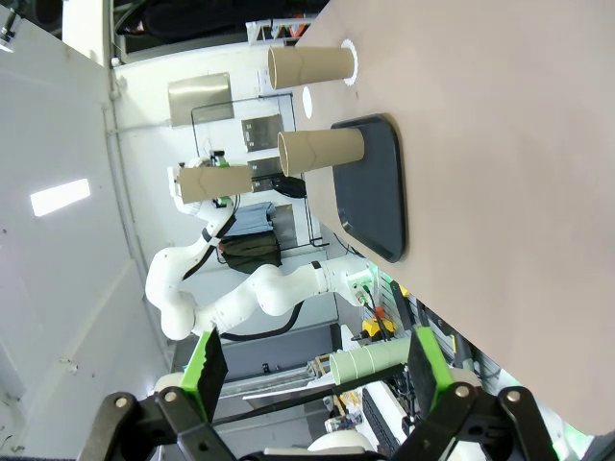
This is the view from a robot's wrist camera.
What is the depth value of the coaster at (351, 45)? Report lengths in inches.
23.6 in
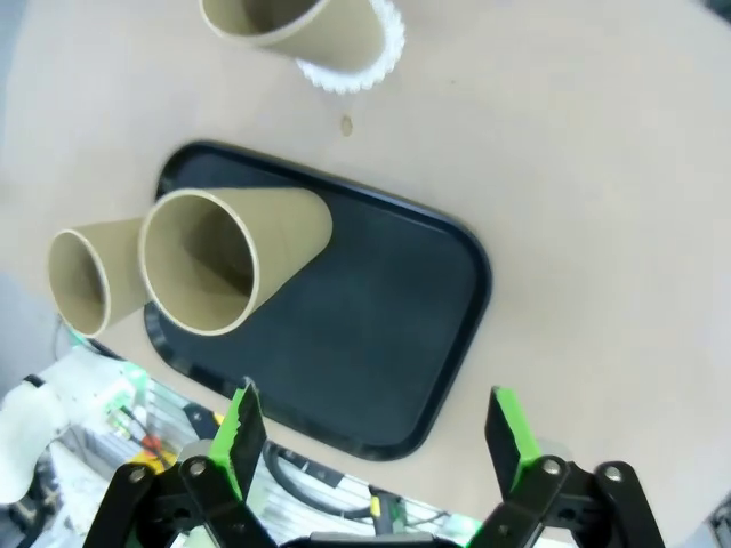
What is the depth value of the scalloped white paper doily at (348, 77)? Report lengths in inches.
12.5 in
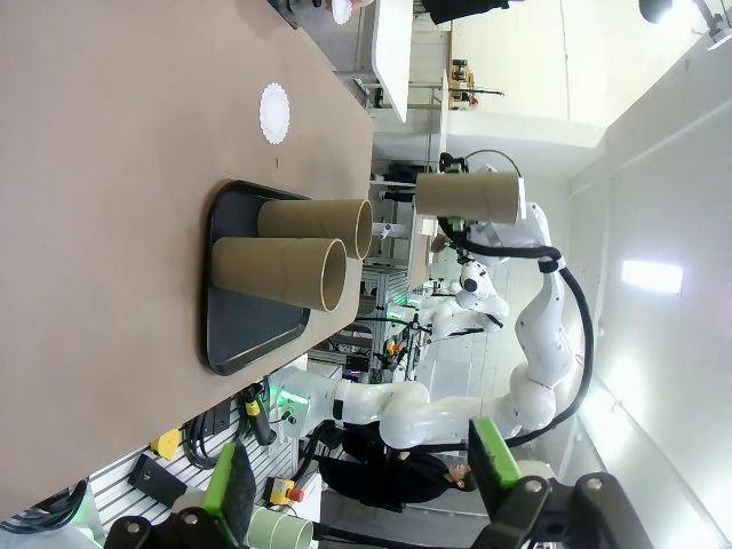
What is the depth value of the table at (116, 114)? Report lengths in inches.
12.2 in
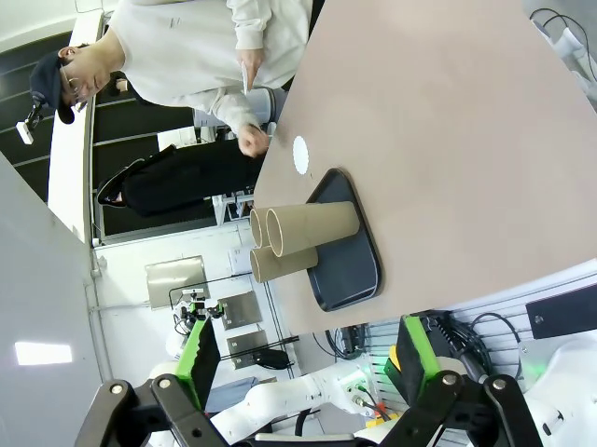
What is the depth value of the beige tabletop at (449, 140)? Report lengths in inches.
15.1 in
